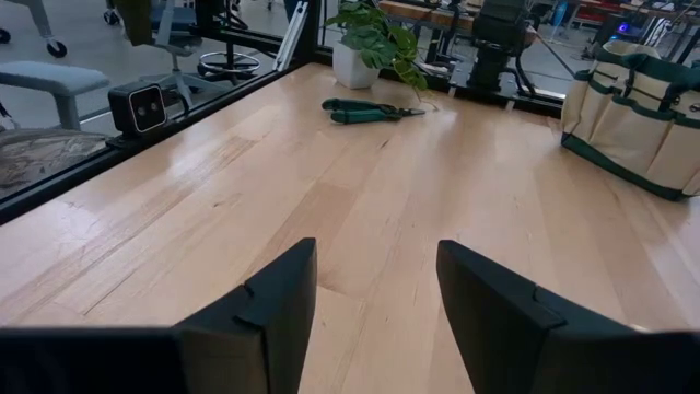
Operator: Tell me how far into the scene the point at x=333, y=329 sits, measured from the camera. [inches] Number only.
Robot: 8.9
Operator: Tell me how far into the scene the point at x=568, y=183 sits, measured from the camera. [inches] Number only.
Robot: 17.1
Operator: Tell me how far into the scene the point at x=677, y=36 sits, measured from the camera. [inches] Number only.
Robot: 176.2
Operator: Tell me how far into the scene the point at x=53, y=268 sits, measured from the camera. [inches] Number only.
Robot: 9.4
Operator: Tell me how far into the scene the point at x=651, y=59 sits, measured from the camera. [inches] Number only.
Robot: 15.8
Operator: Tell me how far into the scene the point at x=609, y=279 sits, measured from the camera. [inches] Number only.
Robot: 11.8
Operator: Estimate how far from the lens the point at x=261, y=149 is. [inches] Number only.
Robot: 16.0
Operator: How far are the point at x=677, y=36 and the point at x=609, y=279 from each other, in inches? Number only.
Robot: 240.9
